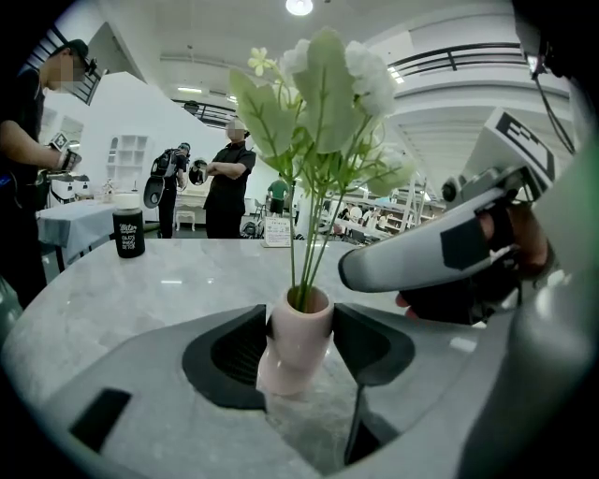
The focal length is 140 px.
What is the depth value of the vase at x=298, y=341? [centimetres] 7.9 centimetres
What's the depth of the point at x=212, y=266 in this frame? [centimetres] 32.1 centimetres
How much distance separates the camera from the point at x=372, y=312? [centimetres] 7.0 centimetres
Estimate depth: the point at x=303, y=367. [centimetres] 8.4 centimetres
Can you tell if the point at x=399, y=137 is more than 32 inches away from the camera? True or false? true
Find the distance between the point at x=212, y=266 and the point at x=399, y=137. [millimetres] 3056 millimetres
